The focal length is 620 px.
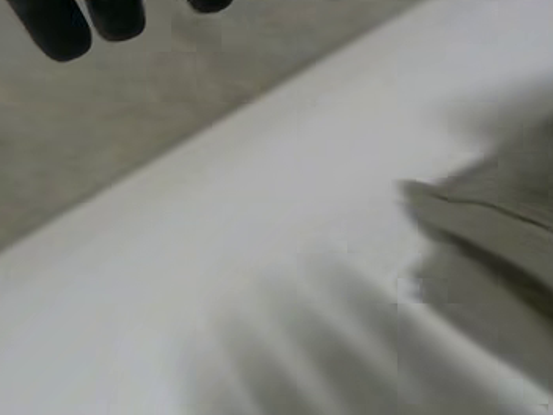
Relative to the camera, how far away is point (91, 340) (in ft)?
1.40

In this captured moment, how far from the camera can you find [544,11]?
574 millimetres

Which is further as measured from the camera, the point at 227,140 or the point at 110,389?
the point at 227,140

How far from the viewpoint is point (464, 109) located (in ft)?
1.54

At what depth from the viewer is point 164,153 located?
2.306 feet

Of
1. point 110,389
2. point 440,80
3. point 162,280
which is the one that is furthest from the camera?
point 440,80

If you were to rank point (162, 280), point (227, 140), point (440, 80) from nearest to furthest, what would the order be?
1. point (162, 280)
2. point (440, 80)
3. point (227, 140)

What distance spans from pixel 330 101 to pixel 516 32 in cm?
18.5

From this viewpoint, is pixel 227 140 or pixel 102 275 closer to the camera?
pixel 102 275

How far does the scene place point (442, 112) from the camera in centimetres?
47.9

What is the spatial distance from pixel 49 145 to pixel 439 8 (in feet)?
1.53

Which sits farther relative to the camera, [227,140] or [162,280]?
[227,140]

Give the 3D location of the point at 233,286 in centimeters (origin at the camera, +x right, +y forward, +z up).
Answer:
(-2.8, 40.4, -5.1)

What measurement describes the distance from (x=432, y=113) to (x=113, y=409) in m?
0.32

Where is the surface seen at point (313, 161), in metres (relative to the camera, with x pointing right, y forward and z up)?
(0.031, 0.507, 0.038)

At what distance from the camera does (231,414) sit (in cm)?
30.9

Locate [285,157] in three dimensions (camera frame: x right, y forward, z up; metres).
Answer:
(0.008, 0.538, 0.043)

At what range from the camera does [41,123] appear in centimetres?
65.5

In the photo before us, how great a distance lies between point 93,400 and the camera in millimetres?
367

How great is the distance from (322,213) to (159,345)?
140 mm

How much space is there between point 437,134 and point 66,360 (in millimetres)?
304

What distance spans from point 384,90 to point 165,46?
0.26 metres

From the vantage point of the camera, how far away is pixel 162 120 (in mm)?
696
